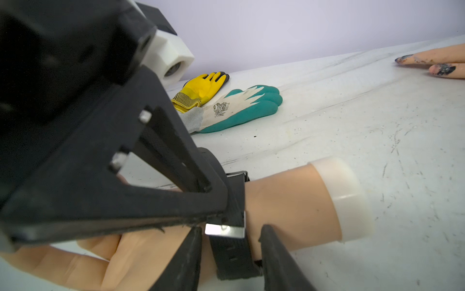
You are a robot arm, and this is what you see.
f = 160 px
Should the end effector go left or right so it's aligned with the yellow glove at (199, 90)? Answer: left
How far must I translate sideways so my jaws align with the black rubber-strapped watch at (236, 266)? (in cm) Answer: right 0.3
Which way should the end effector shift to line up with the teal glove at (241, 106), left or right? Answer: right
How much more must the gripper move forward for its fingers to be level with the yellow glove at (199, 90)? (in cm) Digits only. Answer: 38.9
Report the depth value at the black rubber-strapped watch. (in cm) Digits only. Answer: 9.2
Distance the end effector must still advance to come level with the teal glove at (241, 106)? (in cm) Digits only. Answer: 23.1
